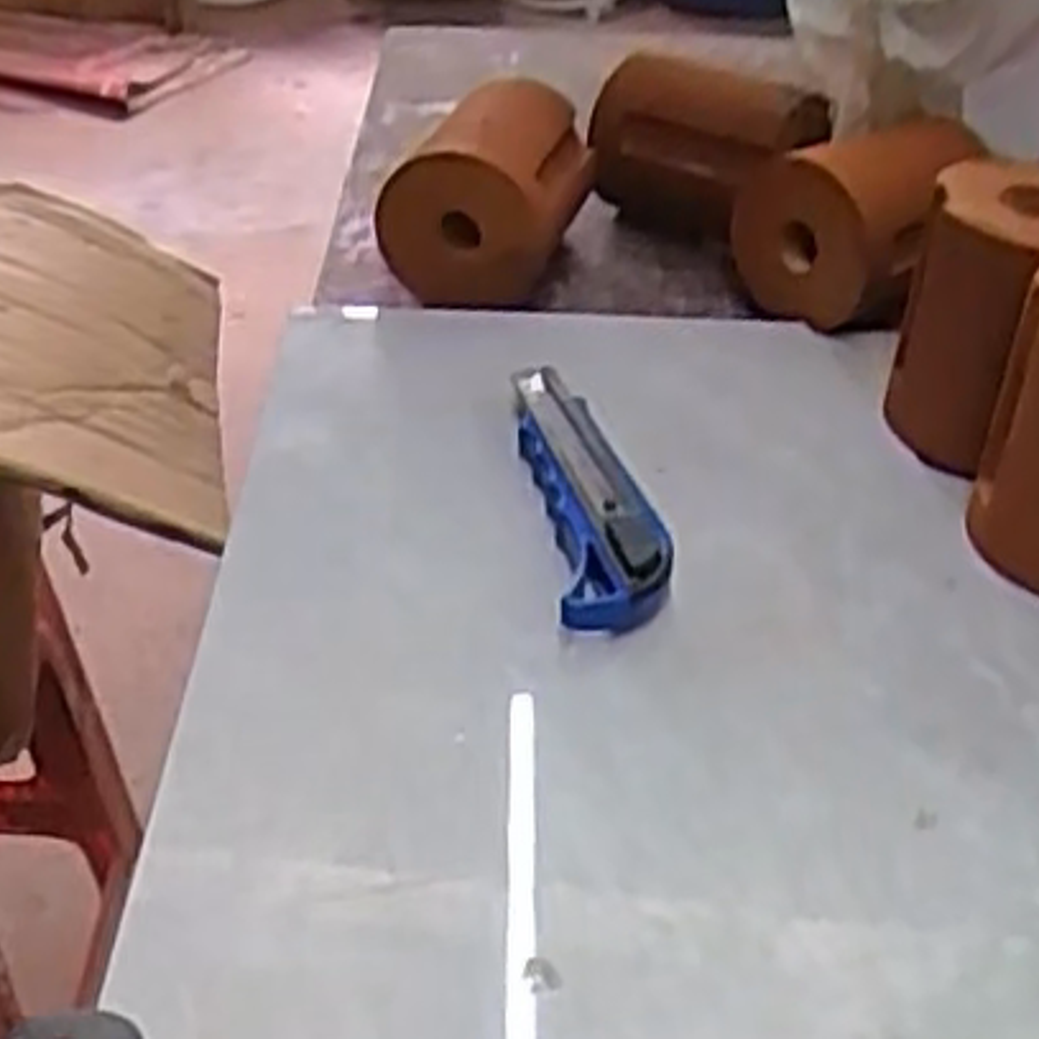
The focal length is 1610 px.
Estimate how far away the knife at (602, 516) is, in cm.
58.0
